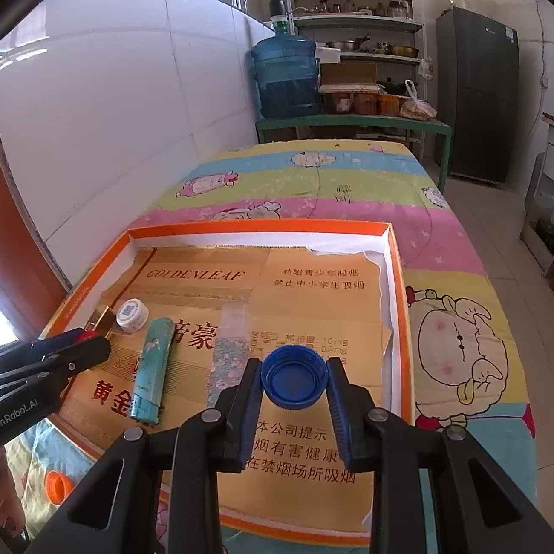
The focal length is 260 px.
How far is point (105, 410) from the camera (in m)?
0.145
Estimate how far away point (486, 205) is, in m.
1.335
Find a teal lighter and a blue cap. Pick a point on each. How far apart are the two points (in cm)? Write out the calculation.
Teal lighter: at (150, 376), depth: about 15.1 cm
Blue cap: at (292, 372), depth: about 11.9 cm
Gap in the image plane: about 9.8 cm
Depth gap = 15.1 - 11.9 = 3.2 cm
Straight-line distance = sqrt(gap in the image plane^2 + depth gap^2) = sqrt(9.8^2 + 3.2^2) = 10.3 cm
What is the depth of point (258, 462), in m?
0.124
